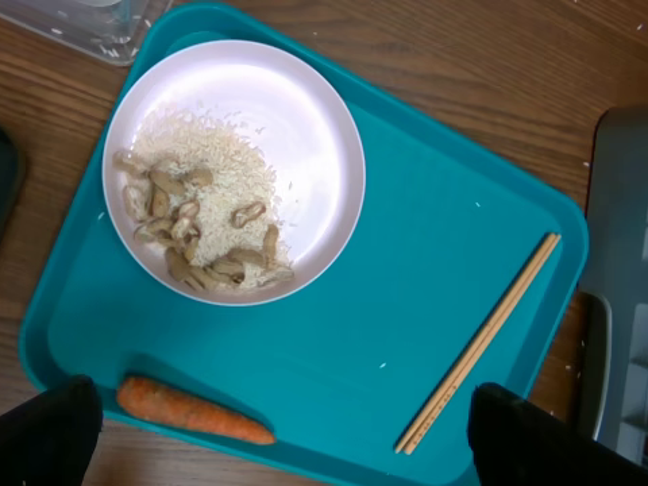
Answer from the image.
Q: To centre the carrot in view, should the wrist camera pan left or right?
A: Left
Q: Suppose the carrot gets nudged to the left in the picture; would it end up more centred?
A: No
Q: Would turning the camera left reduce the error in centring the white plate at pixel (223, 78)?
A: Yes
